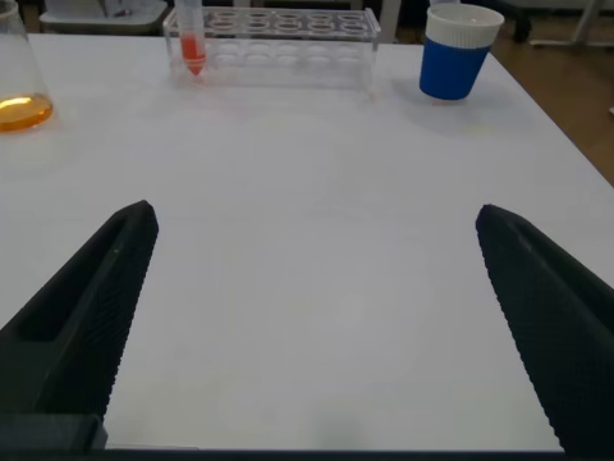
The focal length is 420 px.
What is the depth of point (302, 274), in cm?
29.7
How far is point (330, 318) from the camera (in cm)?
27.1
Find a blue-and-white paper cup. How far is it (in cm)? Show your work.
Position in the image: (463, 24)
Endpoints: (423, 48), (484, 55)
Apparent span = √((484 - 423)² + (55 - 48)²) = 61 px
Actual span ≈ 6.4 cm
Distance from the camera = focal length × actual span / apparent span = 420 × 6.4 / 61 = 44.1 cm
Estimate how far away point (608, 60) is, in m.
2.524
